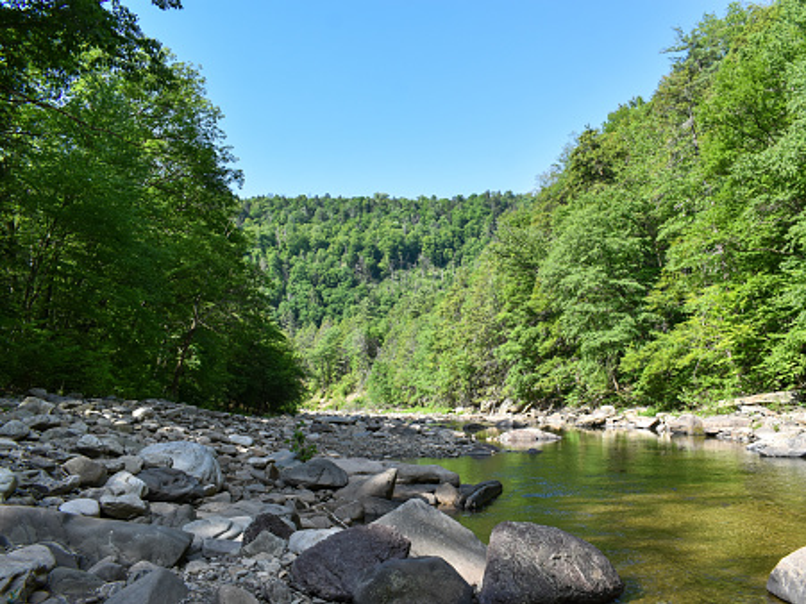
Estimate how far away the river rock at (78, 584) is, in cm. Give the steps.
Edges: (49, 573), (100, 586)
Real size ≈ 36.1 cm
Size in the image = √((100 - 49)² + (586 - 573)²) = 53 px
Focal length ≈ 490 px
Distance = focal length · real size / size in the image = 490 · 36.1 / 53 = 333.8 cm
